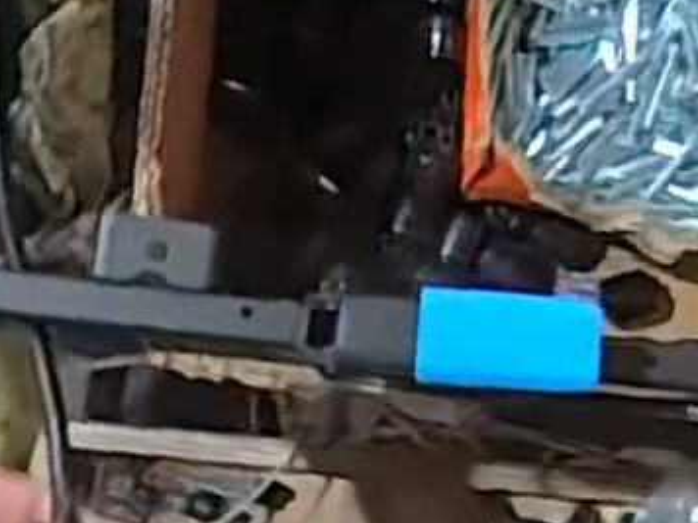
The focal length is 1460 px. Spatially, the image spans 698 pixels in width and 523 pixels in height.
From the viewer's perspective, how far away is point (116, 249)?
0.451 m

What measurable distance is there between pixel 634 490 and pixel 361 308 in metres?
0.381

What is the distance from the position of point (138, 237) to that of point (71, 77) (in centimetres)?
7.0

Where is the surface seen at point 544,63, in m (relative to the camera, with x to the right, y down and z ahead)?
(0.082, -0.083, 0.610)

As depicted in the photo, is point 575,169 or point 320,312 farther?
point 575,169

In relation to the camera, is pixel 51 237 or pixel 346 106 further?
pixel 346 106

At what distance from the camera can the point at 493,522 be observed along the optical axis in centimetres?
79.6

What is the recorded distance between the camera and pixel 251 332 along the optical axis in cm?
45.1

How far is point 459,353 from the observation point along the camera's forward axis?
0.417 meters

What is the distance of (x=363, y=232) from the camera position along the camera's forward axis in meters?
0.622

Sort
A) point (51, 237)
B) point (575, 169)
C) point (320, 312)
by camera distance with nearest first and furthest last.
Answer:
point (320, 312)
point (51, 237)
point (575, 169)

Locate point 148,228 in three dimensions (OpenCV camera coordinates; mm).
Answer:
(-60, -10, 451)

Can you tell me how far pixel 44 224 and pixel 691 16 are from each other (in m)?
0.288

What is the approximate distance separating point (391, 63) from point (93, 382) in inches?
12.18

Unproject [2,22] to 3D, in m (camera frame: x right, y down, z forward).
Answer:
(-0.110, -0.076, 0.482)

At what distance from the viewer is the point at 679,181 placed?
1.971ft

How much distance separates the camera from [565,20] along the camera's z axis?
2.010 feet

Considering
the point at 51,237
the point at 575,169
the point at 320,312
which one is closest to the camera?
the point at 320,312

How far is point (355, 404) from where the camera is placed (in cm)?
125.6

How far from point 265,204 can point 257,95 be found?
48 millimetres

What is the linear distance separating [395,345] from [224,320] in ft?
0.197

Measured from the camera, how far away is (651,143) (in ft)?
1.976
